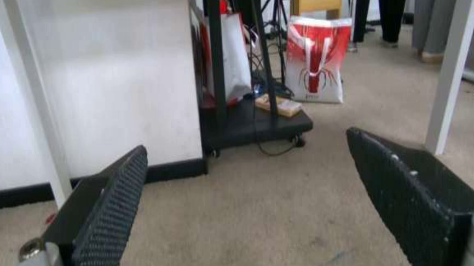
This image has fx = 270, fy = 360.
Would a ruler show the red-and-white lobster-print bag @ 317,42 as wider than 0.2m? Answer yes or no.

Yes.

distance from camera to the red-and-white lobster-print bag @ 317,42?

Roughly 1.28m.

